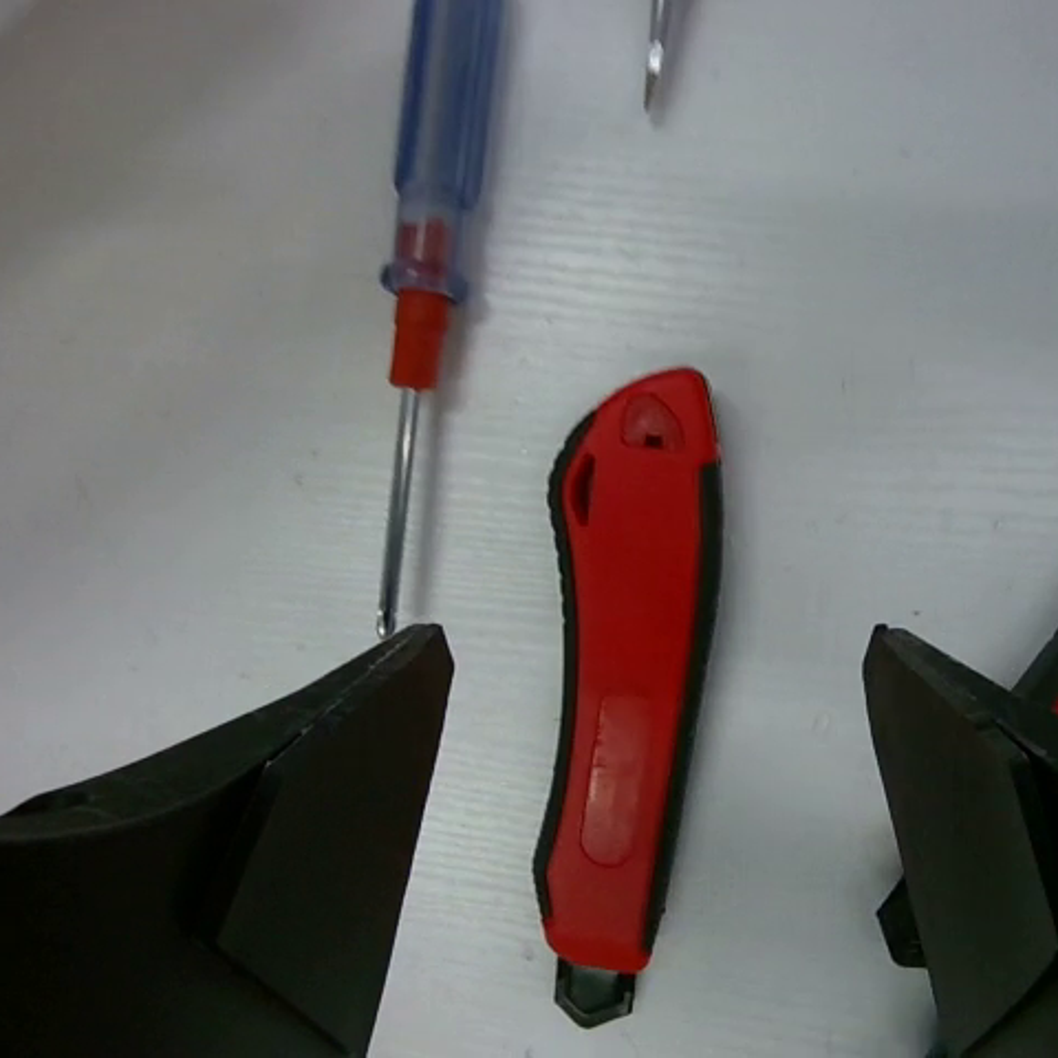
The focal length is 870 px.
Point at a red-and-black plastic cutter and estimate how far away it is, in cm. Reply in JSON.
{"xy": [631, 684], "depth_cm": 19.7}
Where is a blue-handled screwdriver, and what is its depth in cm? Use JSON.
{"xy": [435, 133], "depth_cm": 20.0}
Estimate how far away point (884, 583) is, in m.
0.208
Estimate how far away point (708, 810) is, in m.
0.214
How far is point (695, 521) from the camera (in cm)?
19.4
